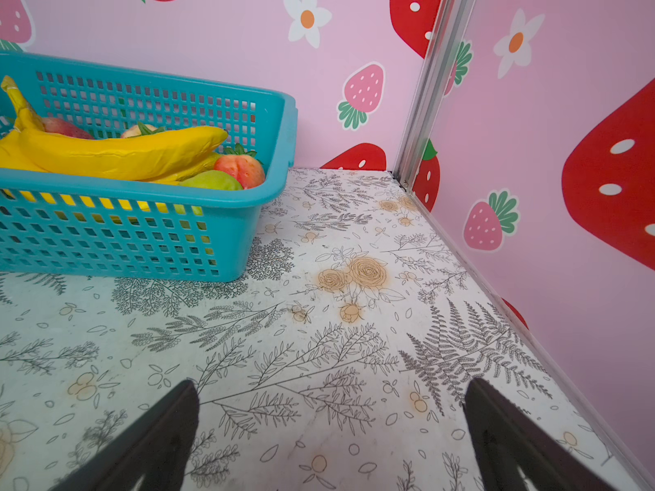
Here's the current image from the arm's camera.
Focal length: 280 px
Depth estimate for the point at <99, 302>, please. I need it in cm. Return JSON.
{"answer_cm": 22.1}
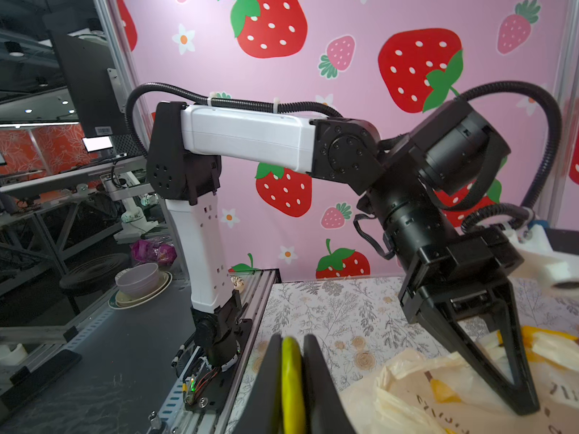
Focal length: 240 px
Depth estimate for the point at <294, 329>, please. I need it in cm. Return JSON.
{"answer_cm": 56.2}
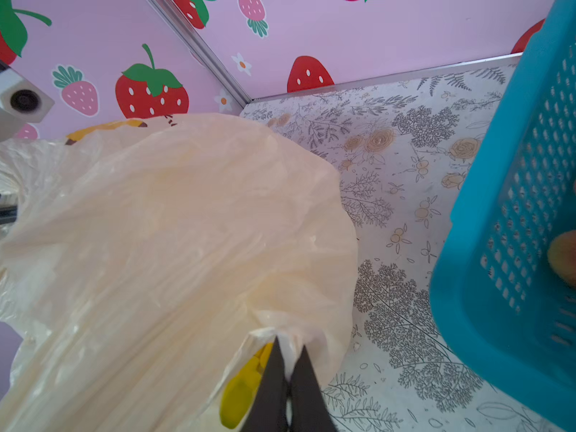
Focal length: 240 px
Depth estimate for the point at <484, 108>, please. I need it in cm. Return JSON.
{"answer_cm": 27.1}
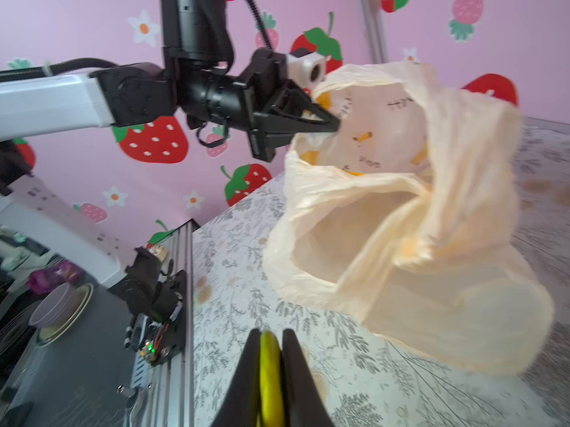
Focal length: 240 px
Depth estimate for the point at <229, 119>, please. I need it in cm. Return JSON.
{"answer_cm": 27.8}
